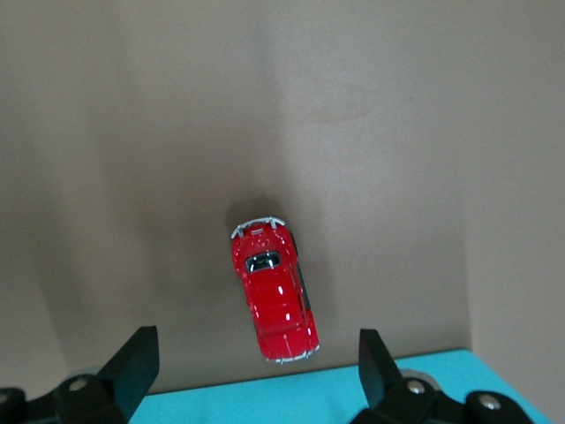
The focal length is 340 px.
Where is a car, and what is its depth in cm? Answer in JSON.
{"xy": [263, 246], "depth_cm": 23.7}
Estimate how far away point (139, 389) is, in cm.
12.9
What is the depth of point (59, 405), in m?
0.098
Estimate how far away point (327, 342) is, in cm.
28.2
